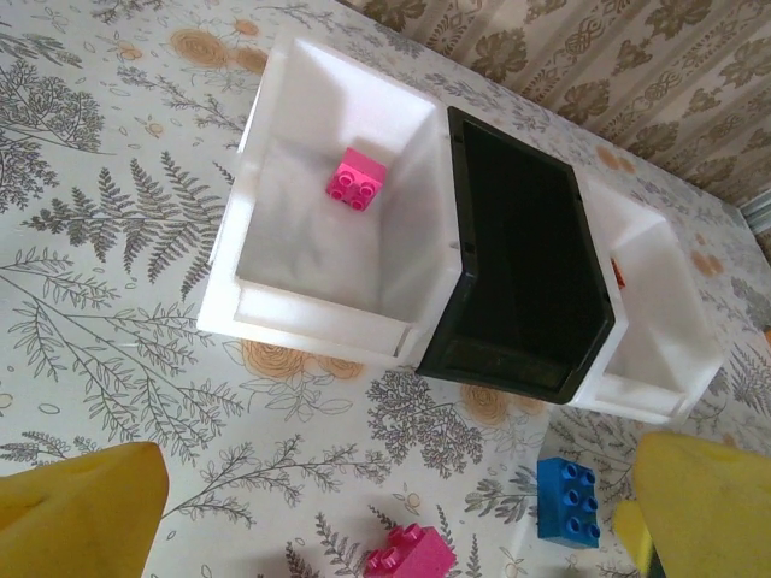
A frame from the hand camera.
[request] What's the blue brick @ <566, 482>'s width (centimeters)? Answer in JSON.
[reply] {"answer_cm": 3.7}
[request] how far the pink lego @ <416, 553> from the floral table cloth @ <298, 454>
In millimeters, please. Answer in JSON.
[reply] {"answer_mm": 75}
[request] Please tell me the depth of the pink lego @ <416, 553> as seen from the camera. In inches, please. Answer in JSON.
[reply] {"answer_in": 8.6}
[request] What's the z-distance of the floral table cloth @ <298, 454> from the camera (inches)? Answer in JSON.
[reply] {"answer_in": 9.6}
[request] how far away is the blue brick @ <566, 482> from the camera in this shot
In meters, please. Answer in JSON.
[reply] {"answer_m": 0.296}
